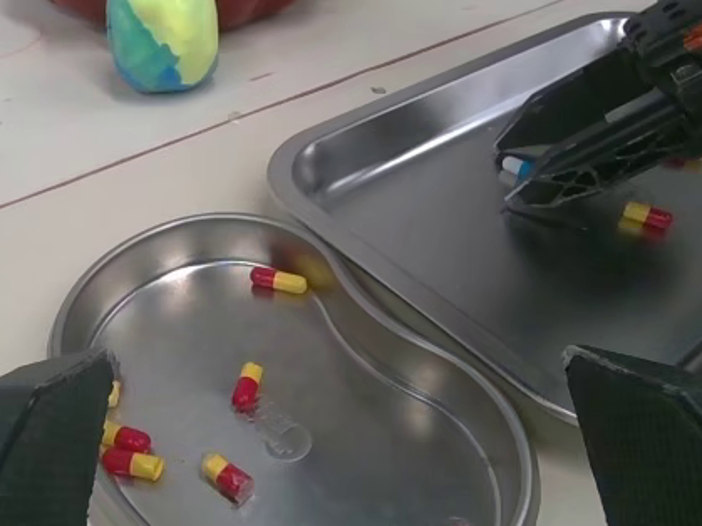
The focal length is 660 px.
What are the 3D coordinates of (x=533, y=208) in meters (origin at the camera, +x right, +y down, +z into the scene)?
(0.084, -0.025, 0.316)

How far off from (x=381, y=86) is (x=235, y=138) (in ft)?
0.334

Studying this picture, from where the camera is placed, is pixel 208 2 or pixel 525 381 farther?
pixel 208 2

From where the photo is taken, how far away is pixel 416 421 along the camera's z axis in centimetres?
21.4

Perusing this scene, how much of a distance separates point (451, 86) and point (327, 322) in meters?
0.177

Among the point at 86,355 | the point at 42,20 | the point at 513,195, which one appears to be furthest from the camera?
the point at 42,20

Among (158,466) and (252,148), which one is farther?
(252,148)

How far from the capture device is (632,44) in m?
0.279

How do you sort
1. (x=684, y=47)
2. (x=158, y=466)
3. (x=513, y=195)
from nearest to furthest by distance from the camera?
(x=158, y=466) → (x=684, y=47) → (x=513, y=195)

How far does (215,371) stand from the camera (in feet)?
0.758

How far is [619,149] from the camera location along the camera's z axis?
281 mm

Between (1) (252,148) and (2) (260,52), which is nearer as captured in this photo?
(1) (252,148)

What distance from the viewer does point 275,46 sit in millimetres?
445

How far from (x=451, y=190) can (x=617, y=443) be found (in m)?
0.244

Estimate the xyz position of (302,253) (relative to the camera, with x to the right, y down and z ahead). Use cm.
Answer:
(-1.9, -0.3, 26.1)

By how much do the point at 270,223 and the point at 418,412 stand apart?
9.8cm

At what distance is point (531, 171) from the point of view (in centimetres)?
31.4

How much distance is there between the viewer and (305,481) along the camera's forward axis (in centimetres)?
19.9

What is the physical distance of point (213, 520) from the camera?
18.7cm

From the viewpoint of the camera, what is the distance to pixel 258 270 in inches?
10.46

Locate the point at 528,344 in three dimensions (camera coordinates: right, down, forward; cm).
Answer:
(6.5, 3.0, 24.9)

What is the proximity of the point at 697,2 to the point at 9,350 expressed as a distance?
281 mm

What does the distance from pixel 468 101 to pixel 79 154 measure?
210mm
